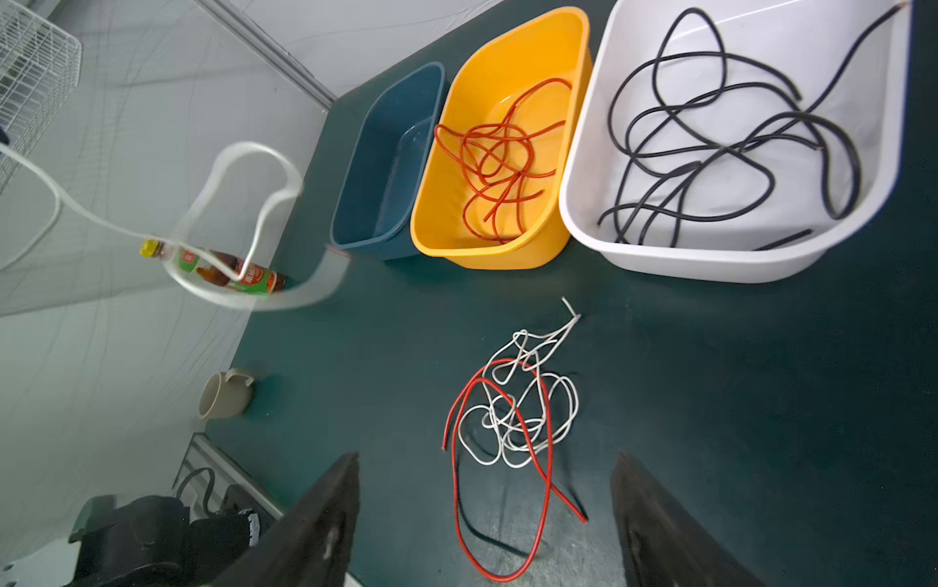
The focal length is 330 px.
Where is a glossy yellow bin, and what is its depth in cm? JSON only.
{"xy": [542, 50], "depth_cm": 36.8}
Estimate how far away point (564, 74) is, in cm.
37.8
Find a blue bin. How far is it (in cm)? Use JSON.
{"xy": [386, 174], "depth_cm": 51.5}
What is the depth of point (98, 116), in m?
0.524
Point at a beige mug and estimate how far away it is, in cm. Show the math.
Location: (226, 396)
Edge pixels: (203, 394), (252, 394)
Apparent span = 252 - 203 = 49 px
Actual span: about 7.6 cm
Distance from the camera = focal length * actual span / apparent span = 330 * 7.6 / 49 = 51.2 cm
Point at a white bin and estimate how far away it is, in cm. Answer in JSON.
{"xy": [799, 35], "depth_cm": 25.0}
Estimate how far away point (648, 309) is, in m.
0.249
